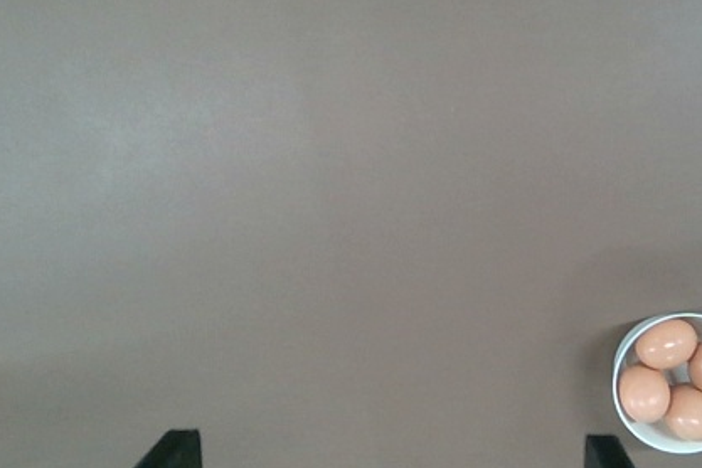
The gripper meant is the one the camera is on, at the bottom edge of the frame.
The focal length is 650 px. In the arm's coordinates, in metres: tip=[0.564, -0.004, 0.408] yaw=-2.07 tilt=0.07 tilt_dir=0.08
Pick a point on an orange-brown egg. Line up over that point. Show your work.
Orange-brown egg: pixel (642, 386)
Spot straight below the gripper: (442, 251)
Gap right in the picture: about 0.163 m
Gap up in the picture: about -0.107 m
Picture right, in the arm's axes = (cos(yaw), sin(yaw)) = (cos(-2.07), sin(-2.07)) = (-0.479, -0.878)
Picture up, in the arm's axes = (-sin(yaw), cos(yaw)) = (0.878, -0.479)
Move = gap right * picture right + gap up * picture up = 0.163 * (-0.479, -0.878) + (-0.107) * (0.878, -0.479) = (-0.172, -0.092) m
Goal = tip + move = (0.564, -0.004) + (-0.172, -0.092) = (0.392, -0.096) m
Length of the move = sqrt((-0.172)^2 + (-0.092)^2) = 0.195 m
Lined up before moving (within 0.02 m)? 0.195 >= 0.02, so no
